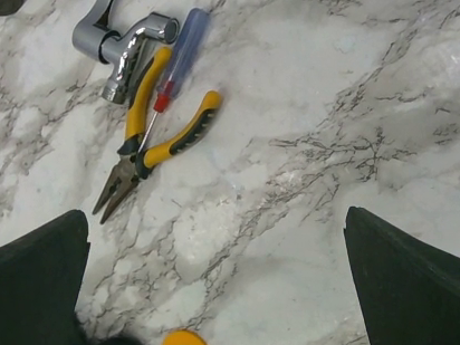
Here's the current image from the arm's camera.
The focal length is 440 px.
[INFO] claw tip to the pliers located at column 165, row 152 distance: 200 mm
